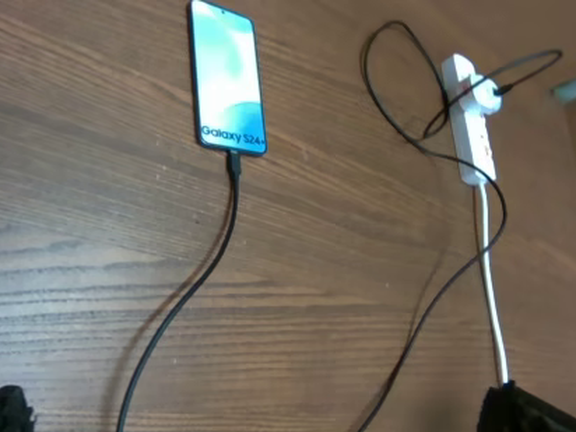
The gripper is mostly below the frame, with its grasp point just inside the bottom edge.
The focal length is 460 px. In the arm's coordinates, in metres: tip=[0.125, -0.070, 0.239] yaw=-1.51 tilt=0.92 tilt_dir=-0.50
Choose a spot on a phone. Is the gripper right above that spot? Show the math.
Phone: at (222, 30)
Spot straight below the gripper: (21, 388)
Gap right in the picture ≈ 0.136 m
Gap up in the picture ≈ 0.346 m
Picture right, in the arm's axes = (cos(yaw), sin(yaw)) = (cos(-1.51), sin(-1.51)) = (0.061, -0.998)
Picture up, in the arm's axes = (-sin(yaw), cos(yaw)) = (0.998, 0.061)
Move = gap right × picture right + gap up × picture up = 0.136 × (0.061, -0.998) + 0.346 × (0.998, 0.061) = (0.354, -0.115) m
Target = tip + move = (0.125, -0.070) + (0.354, -0.115) = (0.479, -0.185) m
Distance to move = √(0.354² + (-0.115)²) = 0.372 m
Lined up (within 0.02 m)? 0.372 ≥ 0.02, so no
